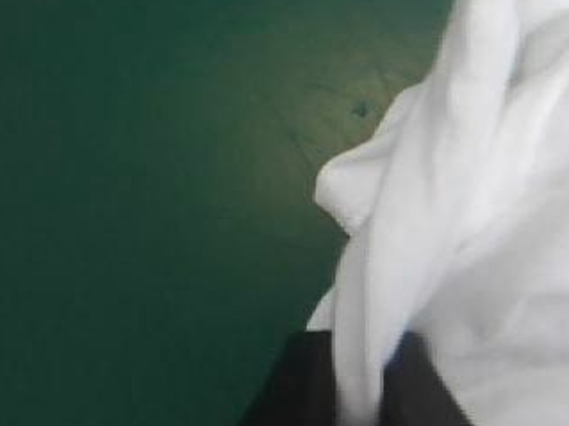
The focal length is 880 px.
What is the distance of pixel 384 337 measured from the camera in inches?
4.46

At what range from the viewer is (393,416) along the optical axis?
0.096 m

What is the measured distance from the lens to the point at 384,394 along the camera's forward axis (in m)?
0.101

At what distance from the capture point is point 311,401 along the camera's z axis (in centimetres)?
9.8
